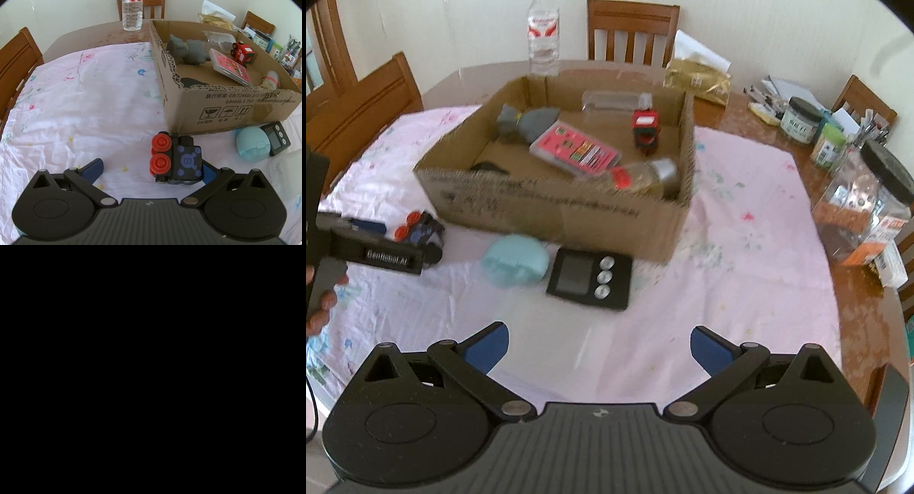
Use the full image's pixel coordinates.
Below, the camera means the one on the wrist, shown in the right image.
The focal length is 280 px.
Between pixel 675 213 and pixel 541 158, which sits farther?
pixel 541 158

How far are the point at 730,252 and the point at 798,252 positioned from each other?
96 mm

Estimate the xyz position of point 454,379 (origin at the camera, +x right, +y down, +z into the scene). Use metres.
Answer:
(-0.040, 0.032, 0.064)

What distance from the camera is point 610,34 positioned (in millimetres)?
929

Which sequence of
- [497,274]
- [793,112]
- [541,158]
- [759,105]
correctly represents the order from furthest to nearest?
1. [759,105]
2. [793,112]
3. [541,158]
4. [497,274]

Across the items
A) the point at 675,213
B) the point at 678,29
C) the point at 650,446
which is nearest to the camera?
the point at 650,446

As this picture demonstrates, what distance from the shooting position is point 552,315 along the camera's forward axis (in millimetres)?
227

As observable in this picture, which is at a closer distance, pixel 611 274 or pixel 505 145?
pixel 611 274

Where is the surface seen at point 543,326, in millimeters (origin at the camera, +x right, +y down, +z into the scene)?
(-48, 53, 222)

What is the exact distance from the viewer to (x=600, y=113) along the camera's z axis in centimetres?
33.8

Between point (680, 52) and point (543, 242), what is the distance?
0.478 meters

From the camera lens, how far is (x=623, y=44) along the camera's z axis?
96.8cm

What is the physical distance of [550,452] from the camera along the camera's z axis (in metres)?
0.043

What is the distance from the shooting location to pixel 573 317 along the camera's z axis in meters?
0.227

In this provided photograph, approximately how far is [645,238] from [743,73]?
131.5 centimetres

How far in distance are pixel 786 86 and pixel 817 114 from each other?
0.857m

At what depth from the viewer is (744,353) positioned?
0.081 metres

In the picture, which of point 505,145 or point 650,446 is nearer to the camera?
point 650,446

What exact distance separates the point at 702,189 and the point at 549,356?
0.817 ft

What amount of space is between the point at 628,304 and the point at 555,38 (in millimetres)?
512

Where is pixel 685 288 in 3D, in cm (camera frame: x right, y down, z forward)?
(7.4, 2.4, 24.4)

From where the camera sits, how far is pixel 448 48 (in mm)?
1015

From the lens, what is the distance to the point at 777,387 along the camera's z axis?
0.188 ft
